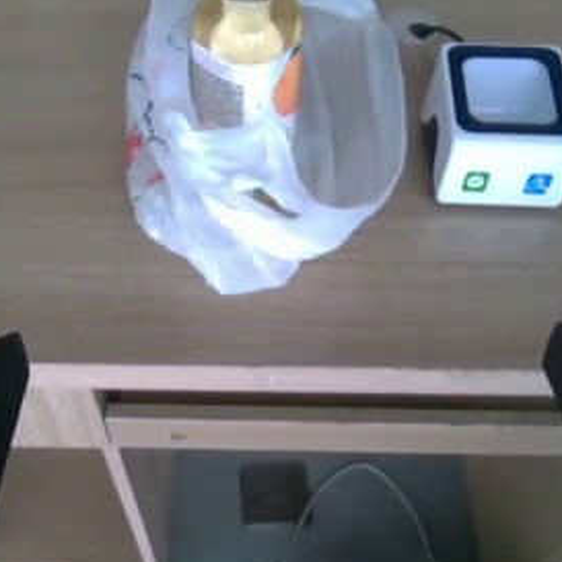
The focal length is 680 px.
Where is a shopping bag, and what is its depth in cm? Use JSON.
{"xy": [262, 132], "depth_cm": 37.5}
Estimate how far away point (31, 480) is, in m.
1.049
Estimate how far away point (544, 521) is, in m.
0.865
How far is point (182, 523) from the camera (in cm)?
113.0
